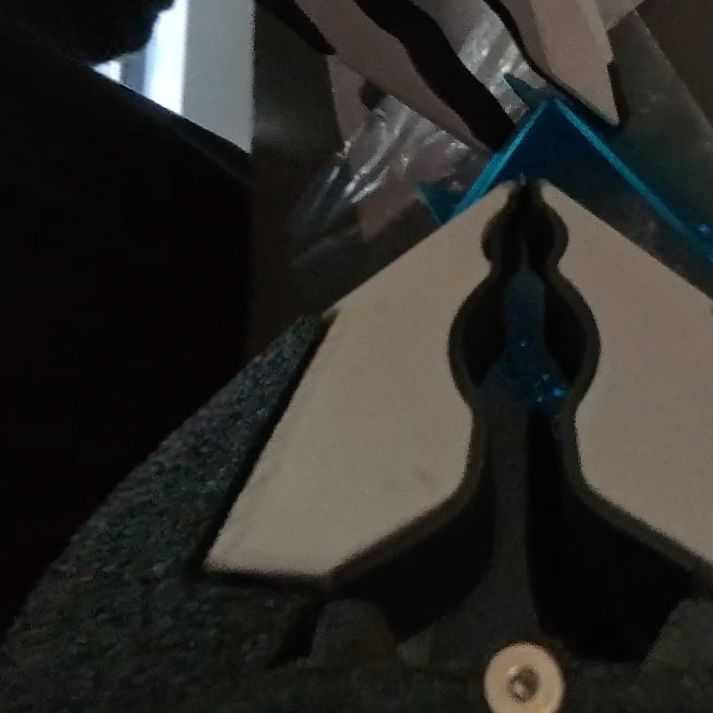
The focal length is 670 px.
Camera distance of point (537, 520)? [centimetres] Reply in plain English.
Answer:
In this image, the depth of point (537, 520) is roughly 18.1 centimeters.
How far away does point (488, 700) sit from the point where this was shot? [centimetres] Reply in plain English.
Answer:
Relative to the camera, point (488, 700) sits at a depth of 5.5 centimeters.
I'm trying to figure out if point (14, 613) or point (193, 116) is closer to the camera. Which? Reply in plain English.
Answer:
Comparing how far point (14, 613) and point (193, 116) are from the camera, the nearer is point (14, 613).
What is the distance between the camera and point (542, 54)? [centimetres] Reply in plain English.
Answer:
The distance from the camera to point (542, 54) is 14.1 centimeters.
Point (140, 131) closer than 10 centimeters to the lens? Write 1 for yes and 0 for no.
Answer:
0
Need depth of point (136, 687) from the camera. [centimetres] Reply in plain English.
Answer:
Point (136, 687) is at a depth of 6.6 centimeters.
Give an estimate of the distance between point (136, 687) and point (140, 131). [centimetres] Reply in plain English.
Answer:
The vector from point (136, 687) to point (140, 131) has a length of 32.2 centimeters.
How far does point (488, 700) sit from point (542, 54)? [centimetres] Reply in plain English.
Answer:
The estimated distance from point (488, 700) to point (542, 54) is 13.2 centimeters.
